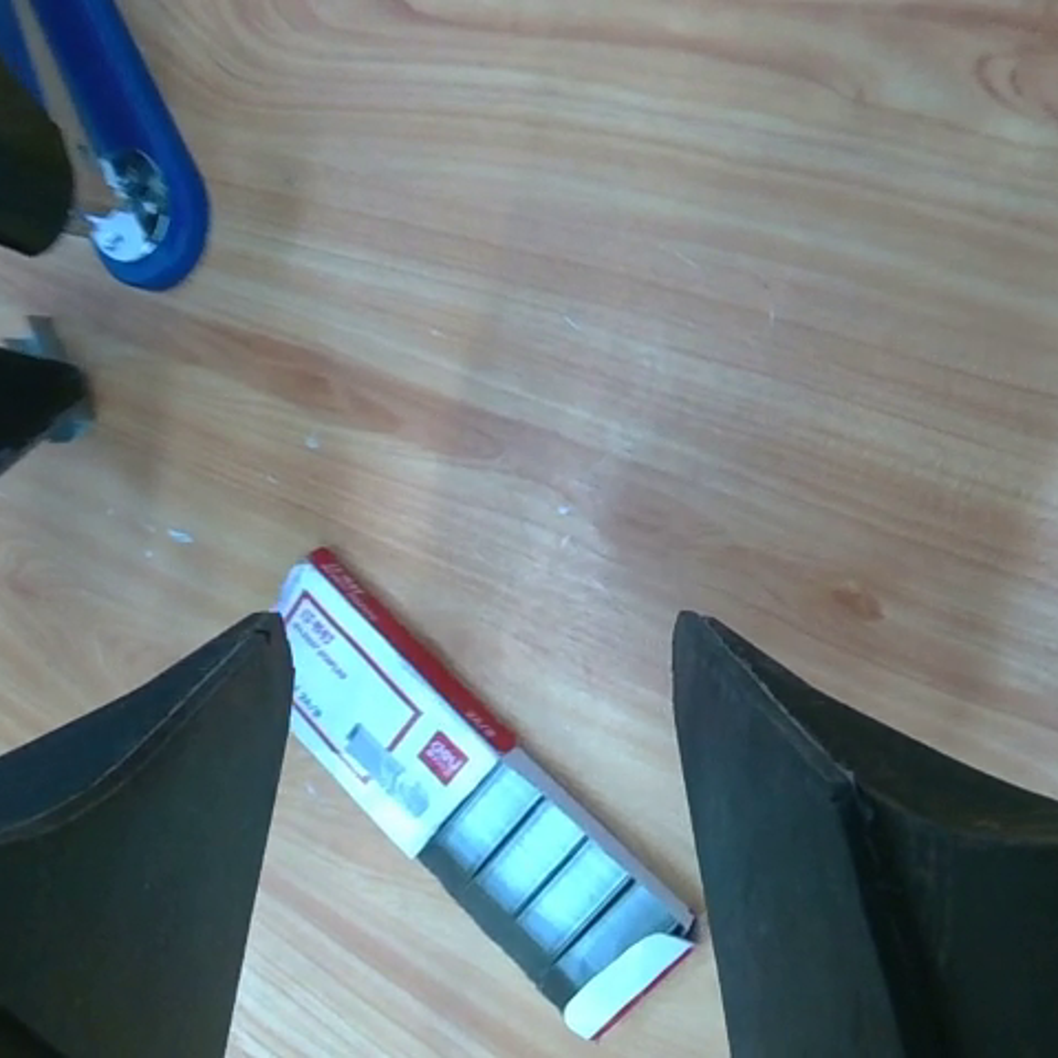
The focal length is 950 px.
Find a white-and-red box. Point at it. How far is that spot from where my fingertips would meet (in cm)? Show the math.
Where the fingertips would meet: pixel (476, 635), depth ≈ 14.9 cm
White-and-red box: pixel (563, 898), depth ≈ 21.3 cm
Ahead = object depth - fingertip depth = 21.3 - 14.9 = 6.4 cm
Right of the fingertips ≈ 1.9 cm
Down from the fingertips ≈ 6.7 cm
Straight-line distance = √(ahead² + right² + down²) = √(6.4² + 1.9² + 6.7²) = 9.5 cm
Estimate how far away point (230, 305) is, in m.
0.245
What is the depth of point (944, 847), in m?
0.060
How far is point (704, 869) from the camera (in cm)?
12.7
